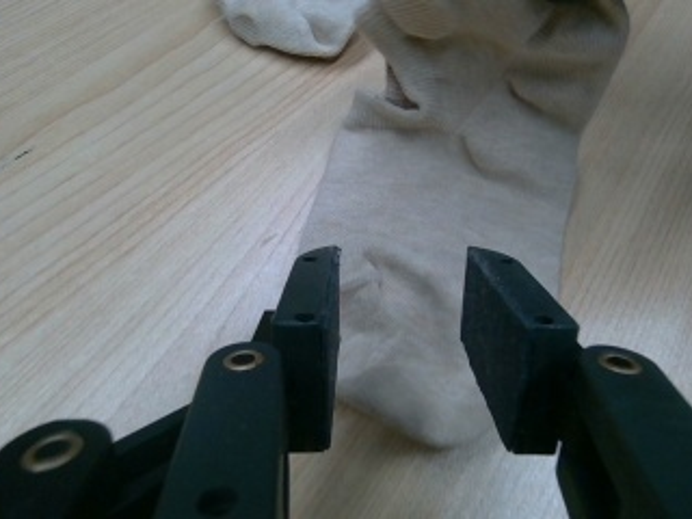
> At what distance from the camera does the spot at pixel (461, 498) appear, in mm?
around 117 millimetres
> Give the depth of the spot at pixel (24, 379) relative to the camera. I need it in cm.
around 12.9 centimetres
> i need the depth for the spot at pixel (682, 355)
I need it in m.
around 0.140 metres
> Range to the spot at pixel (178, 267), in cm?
around 14.8 centimetres
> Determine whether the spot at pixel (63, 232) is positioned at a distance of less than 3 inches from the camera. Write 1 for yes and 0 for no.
0
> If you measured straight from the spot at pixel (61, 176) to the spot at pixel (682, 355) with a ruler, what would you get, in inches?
around 8.3 inches
